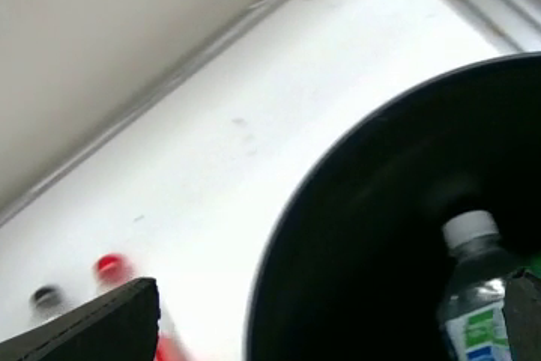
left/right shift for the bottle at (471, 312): 7.0 centimeters right
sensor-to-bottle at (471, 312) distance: 32.2 centimeters
